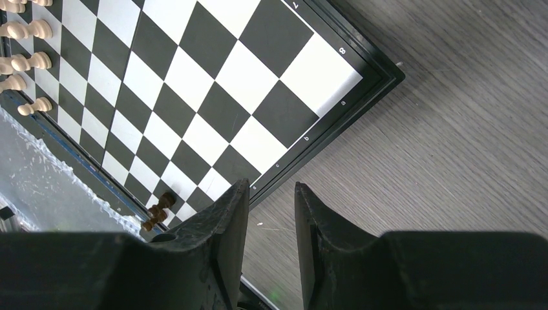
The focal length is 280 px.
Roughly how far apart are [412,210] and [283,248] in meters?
0.138

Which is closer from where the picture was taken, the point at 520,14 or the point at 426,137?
the point at 520,14

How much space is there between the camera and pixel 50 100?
0.312m

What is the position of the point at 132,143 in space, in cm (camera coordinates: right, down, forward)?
(-14.5, -1.2, 28.1)

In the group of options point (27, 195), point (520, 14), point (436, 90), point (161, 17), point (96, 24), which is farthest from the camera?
point (27, 195)

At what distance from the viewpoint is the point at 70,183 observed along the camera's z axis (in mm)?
444

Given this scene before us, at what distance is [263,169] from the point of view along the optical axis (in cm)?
21.8

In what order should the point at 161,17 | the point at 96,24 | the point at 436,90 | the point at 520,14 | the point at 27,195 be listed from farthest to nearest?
the point at 27,195 > the point at 96,24 > the point at 161,17 > the point at 436,90 > the point at 520,14

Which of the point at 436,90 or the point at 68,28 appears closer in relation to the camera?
the point at 436,90

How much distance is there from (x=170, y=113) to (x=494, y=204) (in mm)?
242

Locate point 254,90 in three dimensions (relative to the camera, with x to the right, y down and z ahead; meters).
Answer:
(-0.014, -0.044, 0.187)

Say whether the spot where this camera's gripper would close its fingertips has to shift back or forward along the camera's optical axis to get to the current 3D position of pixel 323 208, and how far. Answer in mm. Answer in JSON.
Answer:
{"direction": "back", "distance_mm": 47}

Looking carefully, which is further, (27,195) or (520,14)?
(27,195)

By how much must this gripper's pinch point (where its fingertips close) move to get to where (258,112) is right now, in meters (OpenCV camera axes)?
(-0.009, -0.047, 0.045)

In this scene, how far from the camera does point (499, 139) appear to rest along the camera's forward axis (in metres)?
0.156

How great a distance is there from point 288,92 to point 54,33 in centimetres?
23.2

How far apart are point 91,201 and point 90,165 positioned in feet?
0.284

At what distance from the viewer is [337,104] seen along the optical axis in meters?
0.166

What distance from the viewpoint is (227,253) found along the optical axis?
87mm

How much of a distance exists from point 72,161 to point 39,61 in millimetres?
177

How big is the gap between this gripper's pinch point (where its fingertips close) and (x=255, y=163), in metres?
0.072

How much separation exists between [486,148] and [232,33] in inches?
6.56

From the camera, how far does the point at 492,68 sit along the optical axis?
0.467ft

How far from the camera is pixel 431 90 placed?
15.9cm

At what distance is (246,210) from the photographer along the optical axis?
0.446ft

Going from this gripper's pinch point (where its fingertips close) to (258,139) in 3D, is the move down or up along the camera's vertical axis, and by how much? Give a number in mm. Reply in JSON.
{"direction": "up", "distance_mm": 29}

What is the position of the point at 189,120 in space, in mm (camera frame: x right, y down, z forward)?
(-70, -29, 228)
